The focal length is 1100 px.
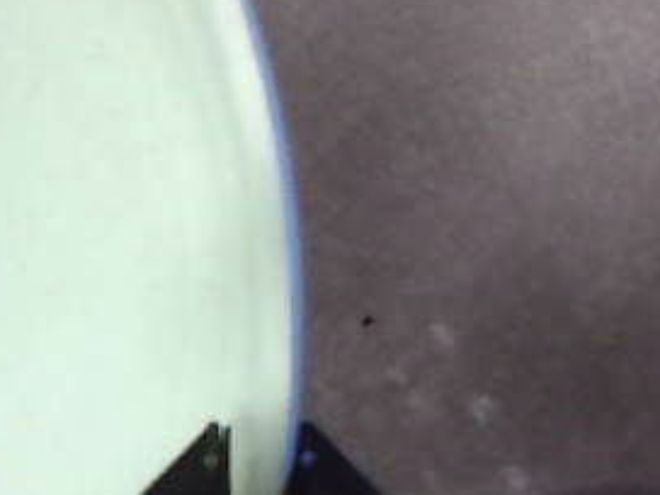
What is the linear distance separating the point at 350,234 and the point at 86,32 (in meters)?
0.22

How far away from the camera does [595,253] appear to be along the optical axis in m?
0.31

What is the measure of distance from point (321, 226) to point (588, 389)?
0.379ft

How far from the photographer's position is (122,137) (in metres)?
0.16

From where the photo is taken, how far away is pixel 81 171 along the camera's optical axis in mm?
163

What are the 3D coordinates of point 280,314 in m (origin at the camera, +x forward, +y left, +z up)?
(0.121, 0.005, -0.007)

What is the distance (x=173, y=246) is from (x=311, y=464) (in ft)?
0.16

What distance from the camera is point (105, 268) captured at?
6.37 inches

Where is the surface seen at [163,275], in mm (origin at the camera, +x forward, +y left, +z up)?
(156, 24, -4)

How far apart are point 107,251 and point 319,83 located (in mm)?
230

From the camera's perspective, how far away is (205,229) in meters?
0.15

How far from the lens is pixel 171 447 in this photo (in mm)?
157

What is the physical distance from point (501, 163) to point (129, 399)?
0.19 metres

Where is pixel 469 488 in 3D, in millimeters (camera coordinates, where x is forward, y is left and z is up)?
(346, -43, -75)

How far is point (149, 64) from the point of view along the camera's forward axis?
155mm

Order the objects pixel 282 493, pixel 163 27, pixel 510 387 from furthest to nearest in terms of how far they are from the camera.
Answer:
1. pixel 510 387
2. pixel 163 27
3. pixel 282 493

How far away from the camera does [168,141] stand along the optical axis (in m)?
0.15

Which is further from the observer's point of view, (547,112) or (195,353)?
(547,112)

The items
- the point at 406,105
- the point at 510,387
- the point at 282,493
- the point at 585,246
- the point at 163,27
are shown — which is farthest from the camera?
the point at 406,105

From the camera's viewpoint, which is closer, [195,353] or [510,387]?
[195,353]

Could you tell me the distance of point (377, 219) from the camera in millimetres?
366

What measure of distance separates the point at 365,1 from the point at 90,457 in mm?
233

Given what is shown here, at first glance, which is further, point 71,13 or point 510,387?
point 510,387
